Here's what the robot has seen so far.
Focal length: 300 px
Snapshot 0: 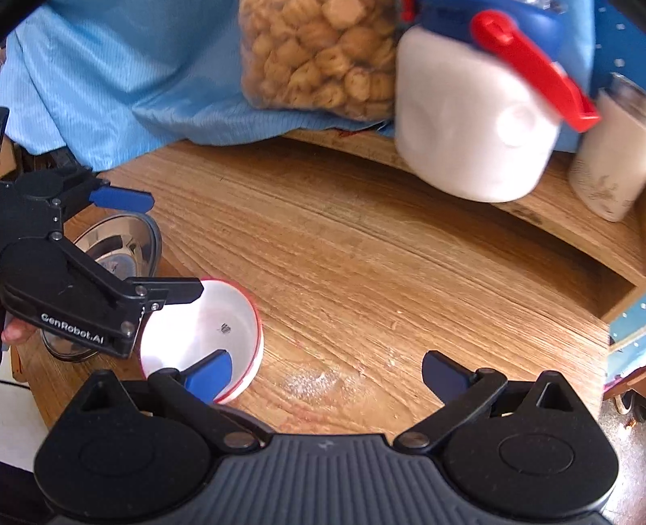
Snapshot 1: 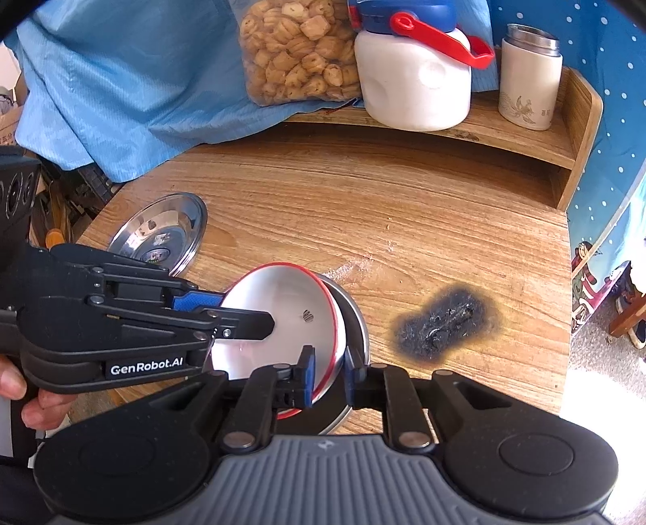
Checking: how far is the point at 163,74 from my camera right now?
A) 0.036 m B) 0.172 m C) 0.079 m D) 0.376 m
D)
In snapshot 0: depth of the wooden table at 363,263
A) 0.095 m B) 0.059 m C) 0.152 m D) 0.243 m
D)
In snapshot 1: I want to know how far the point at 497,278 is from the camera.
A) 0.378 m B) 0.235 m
B)
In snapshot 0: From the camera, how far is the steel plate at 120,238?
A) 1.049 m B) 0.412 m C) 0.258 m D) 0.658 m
C)
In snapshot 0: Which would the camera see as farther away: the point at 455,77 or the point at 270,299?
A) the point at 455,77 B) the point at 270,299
B)
